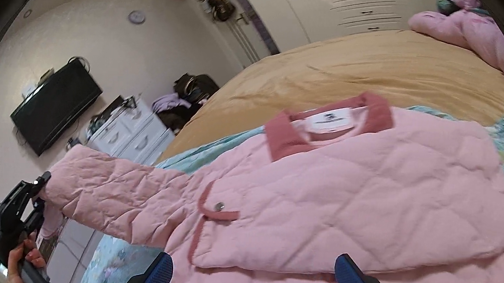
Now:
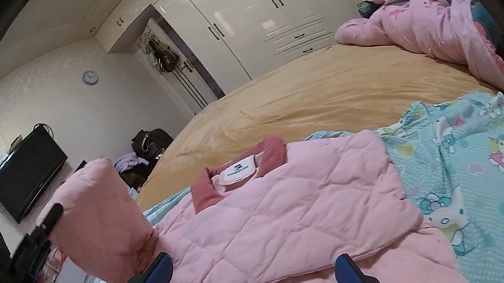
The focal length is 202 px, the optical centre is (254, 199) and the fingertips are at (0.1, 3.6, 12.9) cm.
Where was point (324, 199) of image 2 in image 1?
[455, 179]
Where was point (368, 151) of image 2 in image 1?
[485, 144]
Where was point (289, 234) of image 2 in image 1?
[427, 211]
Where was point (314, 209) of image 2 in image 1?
[449, 188]
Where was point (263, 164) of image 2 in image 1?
[370, 119]
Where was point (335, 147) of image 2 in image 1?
[455, 127]
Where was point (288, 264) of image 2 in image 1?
[428, 250]
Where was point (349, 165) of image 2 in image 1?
[473, 151]
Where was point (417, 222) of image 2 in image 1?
out of view
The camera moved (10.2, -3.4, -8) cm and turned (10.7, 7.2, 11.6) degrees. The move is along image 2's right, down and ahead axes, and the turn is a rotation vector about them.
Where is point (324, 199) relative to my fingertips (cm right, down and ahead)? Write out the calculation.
Match in image 1: (455, 179)
Lens distortion: too large to triangulate
Estimated depth ≈ 23.5 cm
Right of the camera ≈ 8.5 cm
Down from the camera ≈ 0.0 cm
Offset = (right, down, depth) - fingertips = (8.5, 0.0, 23.5) - (0.1, 3.6, 12.9) = (8.4, -3.6, 10.6) cm
If I closed now, would that point be between the fingertips? no
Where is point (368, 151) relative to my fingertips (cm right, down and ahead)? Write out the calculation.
Match in image 1: (485, 144)
Lens distortion: too large to triangulate
Estimated depth ≈ 24.6 cm
Right of the camera ≈ 16.0 cm
Down from the camera ≈ -6.7 cm
Offset = (right, down, depth) - fingertips = (16.0, -6.7, 24.6) - (0.1, 3.6, 12.9) = (15.9, -10.3, 11.7) cm
If I closed now, would that point be between the fingertips? no
